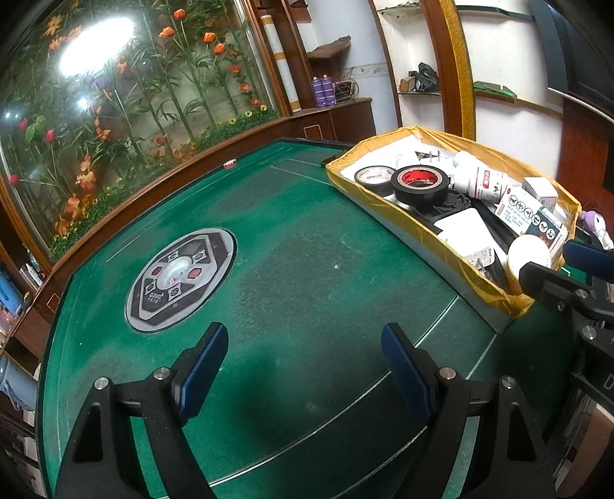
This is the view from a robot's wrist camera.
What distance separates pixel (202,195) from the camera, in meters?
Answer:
0.501 meters
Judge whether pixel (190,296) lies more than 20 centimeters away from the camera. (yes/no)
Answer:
yes
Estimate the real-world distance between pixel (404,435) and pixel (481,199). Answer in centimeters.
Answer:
23.0 centimeters
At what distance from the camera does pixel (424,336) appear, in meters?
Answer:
0.147 meters
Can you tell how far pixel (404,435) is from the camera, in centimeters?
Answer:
10.2 centimeters
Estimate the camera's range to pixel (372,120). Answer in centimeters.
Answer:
146.2 centimeters
